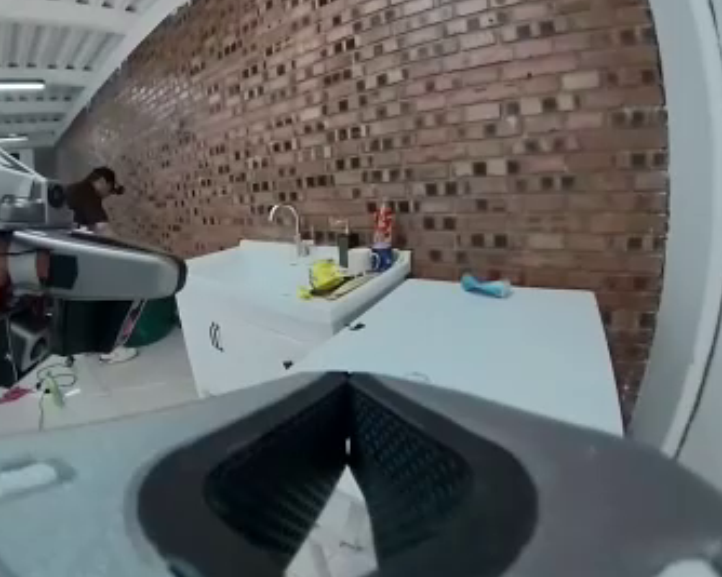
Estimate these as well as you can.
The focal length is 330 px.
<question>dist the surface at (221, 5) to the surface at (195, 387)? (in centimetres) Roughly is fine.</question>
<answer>around 229 centimetres</answer>
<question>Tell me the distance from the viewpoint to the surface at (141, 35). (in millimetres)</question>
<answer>around 1868 millimetres</answer>
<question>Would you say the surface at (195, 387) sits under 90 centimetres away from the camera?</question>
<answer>no</answer>
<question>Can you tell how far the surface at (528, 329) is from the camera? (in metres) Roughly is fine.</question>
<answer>around 0.74 metres</answer>
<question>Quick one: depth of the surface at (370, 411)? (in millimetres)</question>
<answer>around 105 millimetres</answer>
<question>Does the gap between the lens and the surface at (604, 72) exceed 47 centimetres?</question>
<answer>yes</answer>
